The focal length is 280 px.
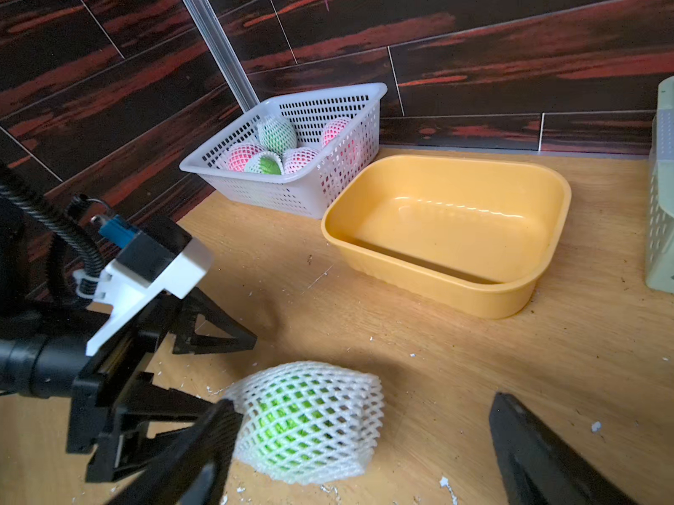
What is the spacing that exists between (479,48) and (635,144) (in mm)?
232

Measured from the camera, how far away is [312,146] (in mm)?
656

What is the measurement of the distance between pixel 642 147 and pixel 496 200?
21.1cm

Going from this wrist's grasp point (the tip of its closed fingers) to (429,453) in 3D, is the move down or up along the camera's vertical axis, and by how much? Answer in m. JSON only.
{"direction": "down", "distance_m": 0.094}

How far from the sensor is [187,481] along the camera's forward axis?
3.17 inches

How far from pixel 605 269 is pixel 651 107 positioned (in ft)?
0.698

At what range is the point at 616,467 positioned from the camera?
169 mm

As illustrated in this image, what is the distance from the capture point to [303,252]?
42.9cm

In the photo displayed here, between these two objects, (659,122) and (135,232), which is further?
(659,122)

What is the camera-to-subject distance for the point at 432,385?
0.242 metres

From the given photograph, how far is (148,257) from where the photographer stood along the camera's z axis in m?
0.191

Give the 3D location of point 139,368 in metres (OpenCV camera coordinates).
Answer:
(-0.135, 0.074, 0.207)

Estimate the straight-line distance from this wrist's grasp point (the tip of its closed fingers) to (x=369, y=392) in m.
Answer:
0.122

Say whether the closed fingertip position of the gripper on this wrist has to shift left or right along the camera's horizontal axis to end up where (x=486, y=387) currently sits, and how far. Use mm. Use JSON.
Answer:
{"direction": "right", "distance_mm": 116}

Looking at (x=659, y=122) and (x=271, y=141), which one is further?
(x=271, y=141)

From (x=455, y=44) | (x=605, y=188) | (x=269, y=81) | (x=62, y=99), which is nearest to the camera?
(x=605, y=188)

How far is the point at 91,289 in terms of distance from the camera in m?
0.210

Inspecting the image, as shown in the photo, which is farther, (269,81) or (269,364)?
(269,81)

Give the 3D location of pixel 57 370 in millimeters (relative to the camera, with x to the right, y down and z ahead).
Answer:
(-179, 71, 197)

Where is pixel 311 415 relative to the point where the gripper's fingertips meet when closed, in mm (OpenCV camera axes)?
(-24, 49, 90)

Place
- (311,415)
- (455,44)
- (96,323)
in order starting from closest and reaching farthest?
(311,415), (96,323), (455,44)

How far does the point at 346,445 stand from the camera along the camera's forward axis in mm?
183

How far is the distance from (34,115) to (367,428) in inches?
28.85

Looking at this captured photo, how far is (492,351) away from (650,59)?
0.341m

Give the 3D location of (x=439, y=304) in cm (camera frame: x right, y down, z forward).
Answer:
(10.9, 5.1, 29.0)

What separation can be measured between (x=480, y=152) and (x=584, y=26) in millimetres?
170

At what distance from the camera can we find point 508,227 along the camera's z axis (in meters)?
0.312
